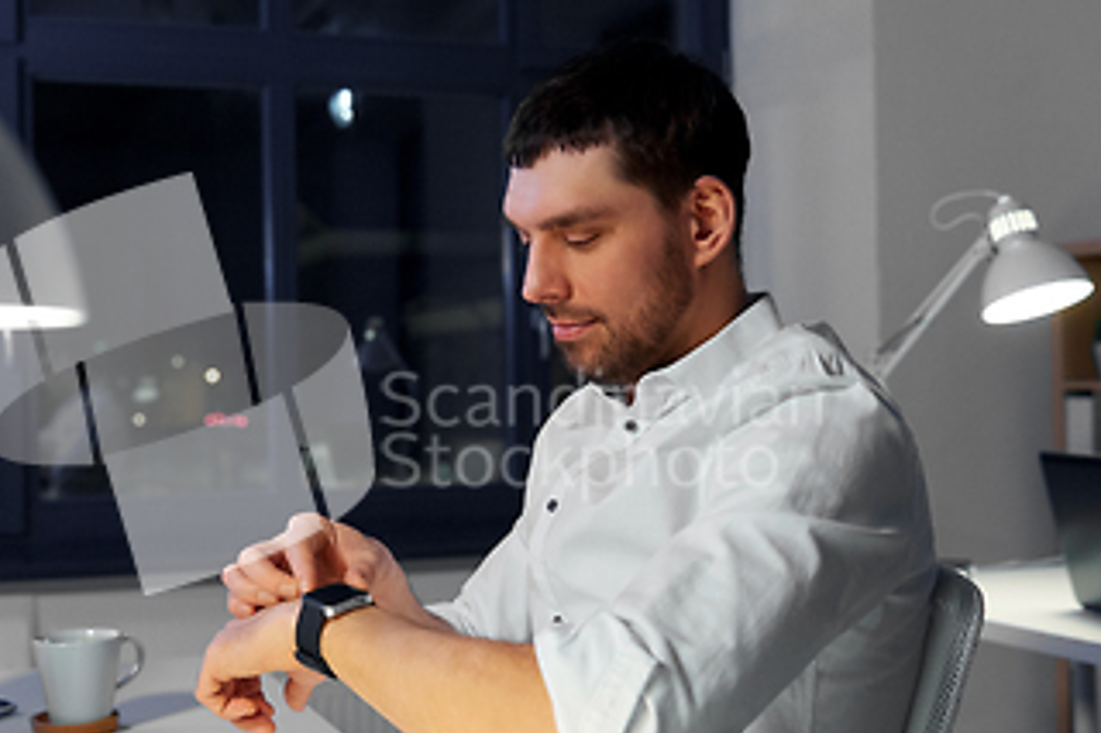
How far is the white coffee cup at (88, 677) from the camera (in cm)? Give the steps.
Edge pixels: (33, 657), (145, 657)
Real size ≈ 12.8 cm
Apparent size = 145 - 33 = 112 px
Focal length ≈ 1220 px
Depth = focal length * real size / apparent size = 1220 * 12.8 / 112 = 139.4 cm
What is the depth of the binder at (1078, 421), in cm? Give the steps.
Edge pixels: (1080, 394), (1080, 454)
Real size ≈ 15.6 cm
Apparent size = 454 - 394 = 60 px
Depth = focal length * real size / apparent size = 1220 * 15.6 / 60 = 317.2 cm
